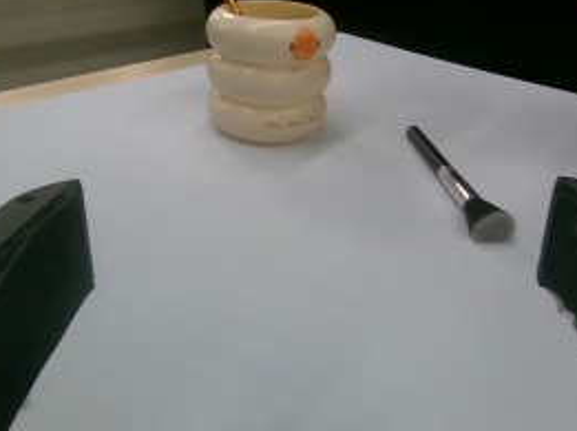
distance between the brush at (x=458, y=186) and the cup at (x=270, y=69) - 16 cm
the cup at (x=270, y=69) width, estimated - 10 cm
